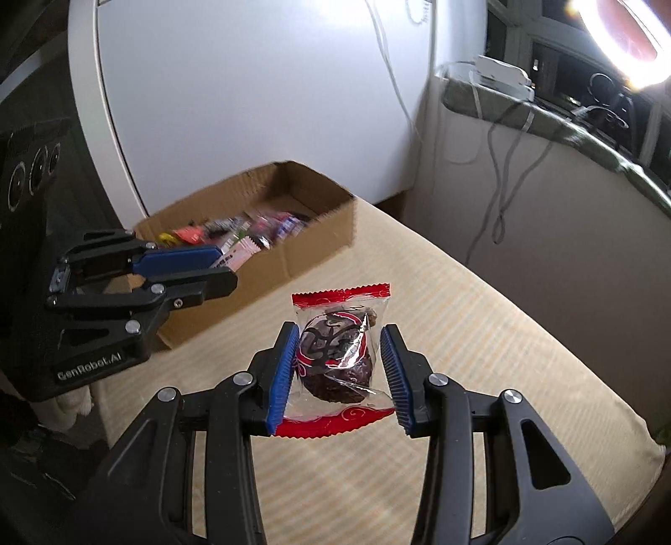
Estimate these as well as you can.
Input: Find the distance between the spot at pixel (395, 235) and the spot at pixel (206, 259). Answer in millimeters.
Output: about 240 mm
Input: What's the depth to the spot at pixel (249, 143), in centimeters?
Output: about 34.1 cm
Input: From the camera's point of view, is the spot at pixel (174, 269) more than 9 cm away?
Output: yes
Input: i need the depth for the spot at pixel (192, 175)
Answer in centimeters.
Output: about 31.0 cm
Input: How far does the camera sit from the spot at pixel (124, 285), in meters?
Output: about 0.266 m
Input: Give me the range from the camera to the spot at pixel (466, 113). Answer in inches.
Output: about 17.2 in
